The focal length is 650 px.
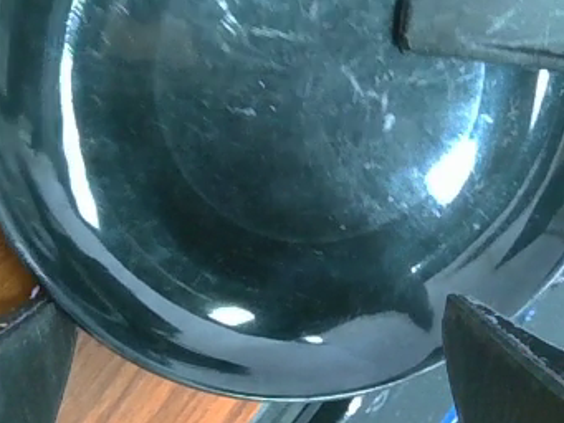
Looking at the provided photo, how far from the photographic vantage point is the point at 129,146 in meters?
0.138

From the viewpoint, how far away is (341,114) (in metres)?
0.155

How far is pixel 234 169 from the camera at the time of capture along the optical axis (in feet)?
0.489

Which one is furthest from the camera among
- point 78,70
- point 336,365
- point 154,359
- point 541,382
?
point 336,365

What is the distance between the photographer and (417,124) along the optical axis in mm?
162

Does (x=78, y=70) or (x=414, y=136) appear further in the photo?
(x=414, y=136)

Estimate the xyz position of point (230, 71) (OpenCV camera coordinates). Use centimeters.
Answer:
(-1.1, -3.1, 14.1)

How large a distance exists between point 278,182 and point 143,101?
38 millimetres

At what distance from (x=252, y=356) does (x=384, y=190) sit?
54mm

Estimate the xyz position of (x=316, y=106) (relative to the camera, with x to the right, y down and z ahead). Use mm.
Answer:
(8, -25, 151)

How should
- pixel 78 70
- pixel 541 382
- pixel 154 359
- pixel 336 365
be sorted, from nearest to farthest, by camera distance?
pixel 541 382 < pixel 78 70 < pixel 154 359 < pixel 336 365

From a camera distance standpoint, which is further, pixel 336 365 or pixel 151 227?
pixel 336 365

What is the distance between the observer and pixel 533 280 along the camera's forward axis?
178mm

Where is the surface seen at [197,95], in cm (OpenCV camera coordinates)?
(-1.8, -2.5, 14.0)

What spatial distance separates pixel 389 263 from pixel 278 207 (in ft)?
0.119

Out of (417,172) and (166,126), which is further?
(417,172)

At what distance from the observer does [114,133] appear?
135 millimetres

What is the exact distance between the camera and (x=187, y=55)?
0.137m

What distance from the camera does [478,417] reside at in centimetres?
12.3

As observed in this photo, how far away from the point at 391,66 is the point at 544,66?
0.114ft

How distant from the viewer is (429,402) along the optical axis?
0.856 ft
